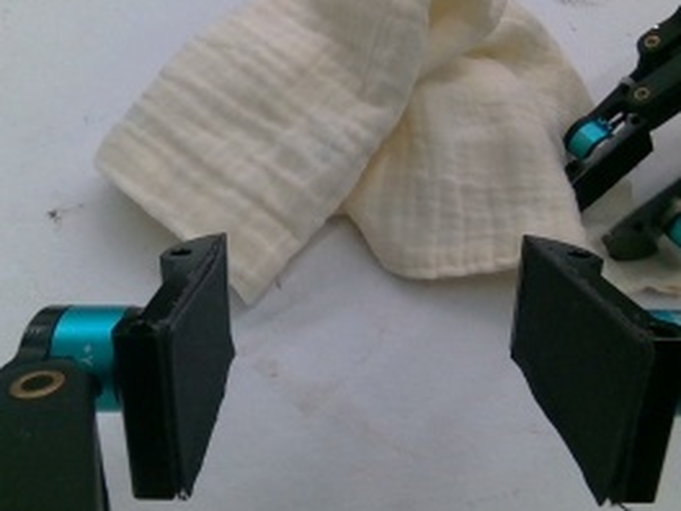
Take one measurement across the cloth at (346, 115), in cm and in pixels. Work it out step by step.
True size: about 19.6 cm
Endpoints: (101, 145), (583, 87)
Size in pixels = sqrt((583 - 101)^2 + (145 - 87)^2) = 485 px
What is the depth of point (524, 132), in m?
0.197
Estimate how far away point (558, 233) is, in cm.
19.1
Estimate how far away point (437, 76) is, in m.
0.206
